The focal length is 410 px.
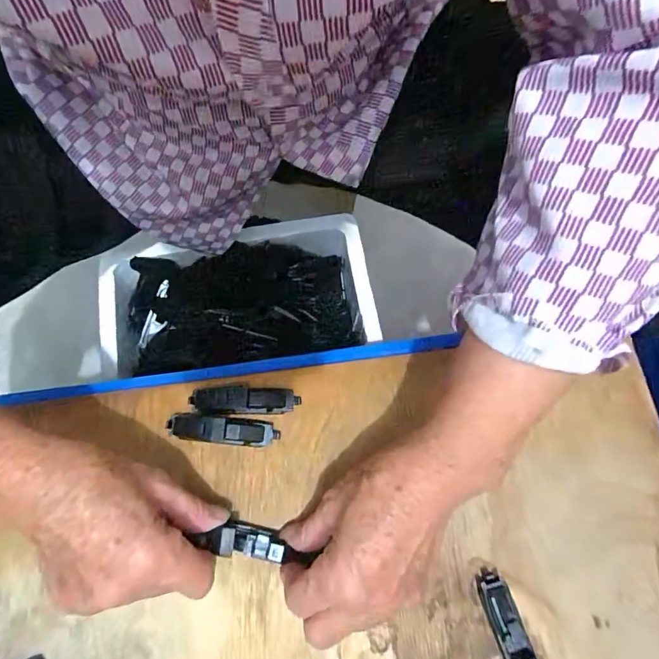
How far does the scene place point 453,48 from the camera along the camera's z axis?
1.141 feet

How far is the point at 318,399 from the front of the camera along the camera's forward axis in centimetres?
31.8

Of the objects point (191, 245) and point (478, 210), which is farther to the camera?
point (191, 245)

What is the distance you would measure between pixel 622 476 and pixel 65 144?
0.485 m

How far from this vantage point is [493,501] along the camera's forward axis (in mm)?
298

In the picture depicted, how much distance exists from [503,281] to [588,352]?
0.050 metres

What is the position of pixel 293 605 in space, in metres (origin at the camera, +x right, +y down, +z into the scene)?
(-0.022, 0.162, 0.232)

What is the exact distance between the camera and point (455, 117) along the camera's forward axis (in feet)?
1.189

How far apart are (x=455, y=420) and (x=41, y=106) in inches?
14.11

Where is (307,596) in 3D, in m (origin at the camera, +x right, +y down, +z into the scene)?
(-0.013, 0.149, 0.222)

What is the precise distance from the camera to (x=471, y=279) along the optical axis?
262 mm

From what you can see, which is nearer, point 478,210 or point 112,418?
point 112,418

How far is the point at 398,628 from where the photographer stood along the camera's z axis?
0.882ft

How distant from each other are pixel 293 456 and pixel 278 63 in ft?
0.806

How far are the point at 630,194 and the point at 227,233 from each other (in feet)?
1.068

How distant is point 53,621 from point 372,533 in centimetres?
23.2

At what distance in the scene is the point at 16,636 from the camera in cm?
25.5

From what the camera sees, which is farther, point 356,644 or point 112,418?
point 112,418

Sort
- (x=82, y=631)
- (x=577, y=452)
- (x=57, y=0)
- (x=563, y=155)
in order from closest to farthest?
(x=57, y=0)
(x=563, y=155)
(x=82, y=631)
(x=577, y=452)

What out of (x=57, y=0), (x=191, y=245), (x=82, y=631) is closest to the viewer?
(x=57, y=0)

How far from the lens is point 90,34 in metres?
0.171

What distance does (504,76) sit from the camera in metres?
0.318

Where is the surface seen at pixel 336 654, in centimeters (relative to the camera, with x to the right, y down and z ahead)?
(0.4, 21.5, 26.2)
